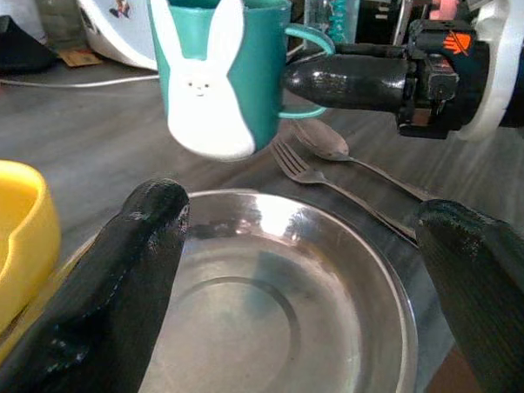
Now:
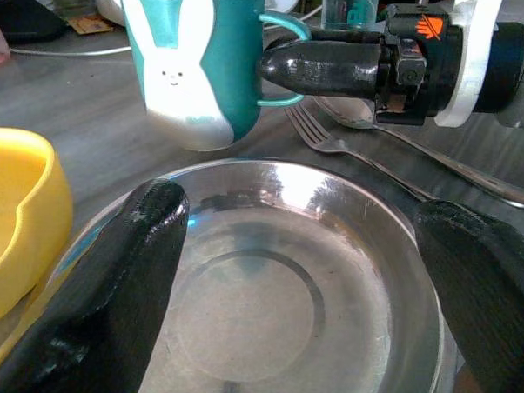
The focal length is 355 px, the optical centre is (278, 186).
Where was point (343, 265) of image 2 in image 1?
[318, 290]
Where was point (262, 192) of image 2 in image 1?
[242, 221]
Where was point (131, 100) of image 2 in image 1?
[116, 132]
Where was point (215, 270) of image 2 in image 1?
[198, 296]
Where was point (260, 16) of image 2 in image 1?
moved
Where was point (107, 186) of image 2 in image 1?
[93, 215]
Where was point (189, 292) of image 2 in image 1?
[171, 318]
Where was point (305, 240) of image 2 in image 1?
[282, 267]
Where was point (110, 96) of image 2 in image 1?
[98, 127]
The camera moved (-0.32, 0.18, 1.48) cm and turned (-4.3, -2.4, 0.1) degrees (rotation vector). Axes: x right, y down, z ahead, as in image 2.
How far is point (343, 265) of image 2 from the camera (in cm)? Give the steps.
Match in image 1: (318, 290)
Lens distortion: small
Without the rotation = (318, 290) rotated by (4.3, 2.4, -0.1) degrees = (332, 262)
Shift in x = 332 - 343 = -11 px
Pixels from centre = 332 - 278 = 54 px
Depth = (focal length × move right - pixels from centre × move ahead) / shift = (355 × (-0.32) - 54 × 1.48) / (-11) = (-113.6 - 79.92) / (-11) = -193.52 / (-11) = 17.6 cm
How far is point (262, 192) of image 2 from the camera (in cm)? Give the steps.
Match in image 1: (242, 221)
Lens distortion: small
Without the rotation = (242, 221) rotated by (4.3, 2.4, -0.1) degrees = (257, 194)
Shift in x = 257 - 262 = -5 px, too small to triangulate
Depth by eye ≈ 20.2 cm
